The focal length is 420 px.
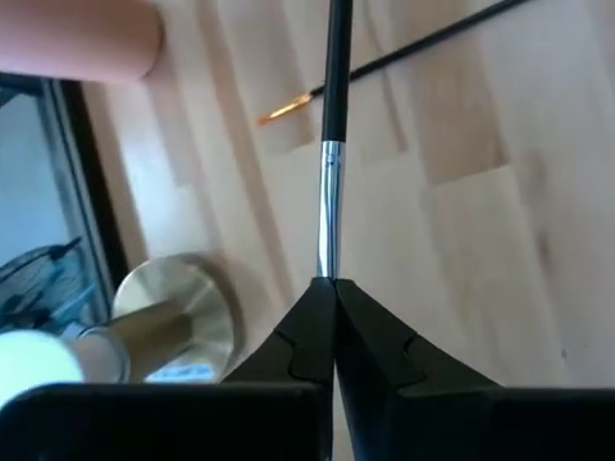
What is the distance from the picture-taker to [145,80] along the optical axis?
11.62 inches

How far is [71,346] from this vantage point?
19.3 cm

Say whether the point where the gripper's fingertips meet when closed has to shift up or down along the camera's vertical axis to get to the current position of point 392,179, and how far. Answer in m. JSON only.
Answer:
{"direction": "up", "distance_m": 0.047}

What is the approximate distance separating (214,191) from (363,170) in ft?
0.344

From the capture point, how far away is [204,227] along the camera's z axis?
28.5 cm

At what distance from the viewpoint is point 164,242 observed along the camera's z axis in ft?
0.996

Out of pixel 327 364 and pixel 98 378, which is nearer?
pixel 327 364

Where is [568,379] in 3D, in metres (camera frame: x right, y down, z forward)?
(0.122, 0.070, 0.196)

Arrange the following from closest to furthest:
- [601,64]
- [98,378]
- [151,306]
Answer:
1. [601,64]
2. [98,378]
3. [151,306]

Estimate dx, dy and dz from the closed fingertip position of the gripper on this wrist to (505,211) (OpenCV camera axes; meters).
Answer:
(0.087, -0.029, 0.090)

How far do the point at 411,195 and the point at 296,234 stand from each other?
0.240 ft

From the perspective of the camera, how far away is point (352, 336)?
0.261 feet

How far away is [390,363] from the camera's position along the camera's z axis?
0.064m

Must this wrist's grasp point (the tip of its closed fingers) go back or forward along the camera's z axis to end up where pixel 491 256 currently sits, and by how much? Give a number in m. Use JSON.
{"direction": "forward", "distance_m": 0.095}

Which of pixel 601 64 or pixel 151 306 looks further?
pixel 151 306

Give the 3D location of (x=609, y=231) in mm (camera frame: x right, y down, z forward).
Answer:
(131, 0, 182)

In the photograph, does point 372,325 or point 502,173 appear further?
point 502,173

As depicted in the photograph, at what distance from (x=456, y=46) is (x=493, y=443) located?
20.5 centimetres

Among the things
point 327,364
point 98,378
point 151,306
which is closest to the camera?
point 327,364

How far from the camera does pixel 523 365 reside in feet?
0.667

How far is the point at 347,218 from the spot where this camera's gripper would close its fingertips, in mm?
131

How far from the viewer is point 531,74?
18.9 centimetres

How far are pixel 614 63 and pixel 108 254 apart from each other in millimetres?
324

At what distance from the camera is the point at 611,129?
0.178 meters

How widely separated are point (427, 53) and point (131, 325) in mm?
217

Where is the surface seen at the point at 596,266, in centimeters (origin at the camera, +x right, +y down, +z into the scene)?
(12.8, 1.6, 18.6)

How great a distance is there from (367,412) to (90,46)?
0.847 ft
